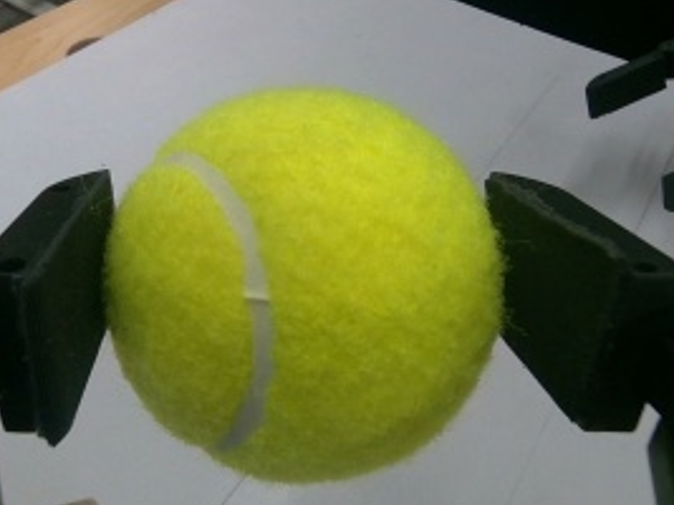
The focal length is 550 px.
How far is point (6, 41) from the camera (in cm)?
46.4
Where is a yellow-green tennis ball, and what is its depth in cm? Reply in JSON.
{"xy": [304, 258], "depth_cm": 7.9}
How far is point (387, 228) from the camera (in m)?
0.081
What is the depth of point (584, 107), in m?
0.405
